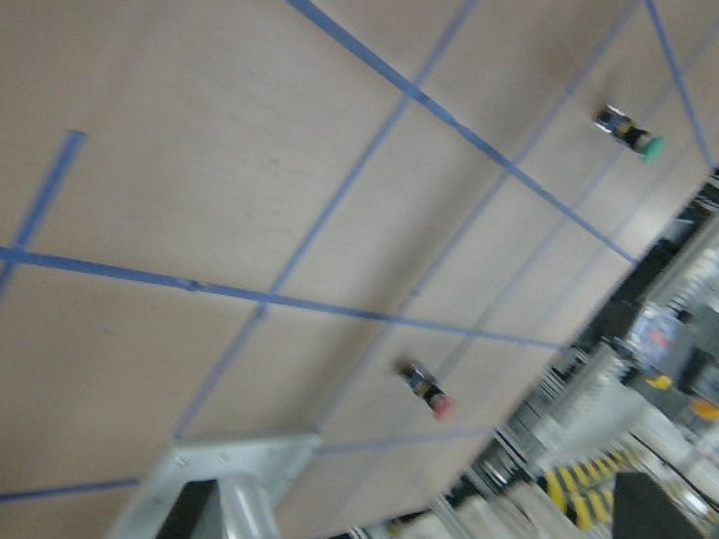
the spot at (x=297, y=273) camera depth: 25 in.
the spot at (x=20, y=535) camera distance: 25 in.
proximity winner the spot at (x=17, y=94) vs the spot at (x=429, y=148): The spot at (x=17, y=94).
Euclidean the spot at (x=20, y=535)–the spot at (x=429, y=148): 22 in.
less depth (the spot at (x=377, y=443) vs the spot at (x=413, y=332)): The spot at (x=413, y=332).
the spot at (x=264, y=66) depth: 18 in.
